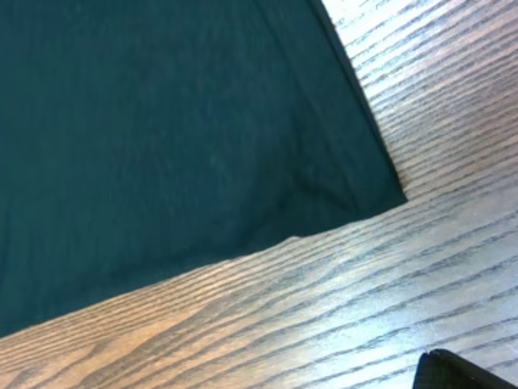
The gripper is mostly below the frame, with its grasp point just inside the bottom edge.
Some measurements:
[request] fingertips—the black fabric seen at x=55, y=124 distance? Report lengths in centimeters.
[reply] 18.3 cm
